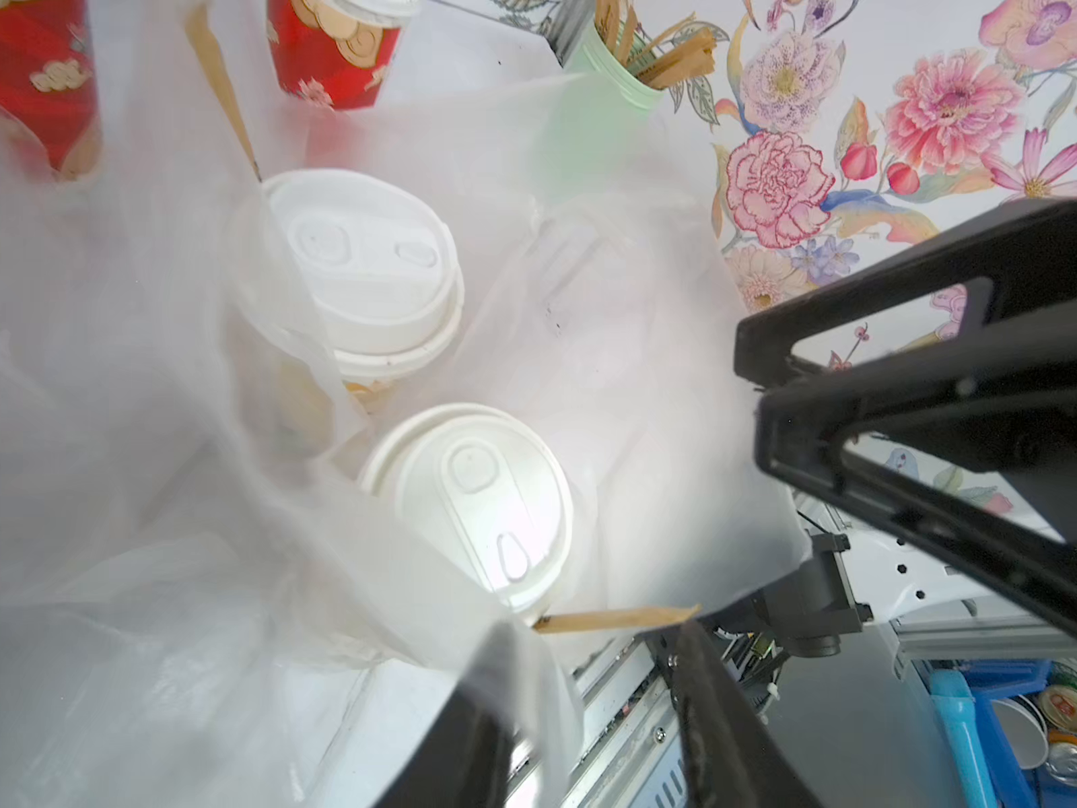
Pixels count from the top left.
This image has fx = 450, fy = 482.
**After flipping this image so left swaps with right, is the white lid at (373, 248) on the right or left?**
right

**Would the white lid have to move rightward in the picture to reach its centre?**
yes

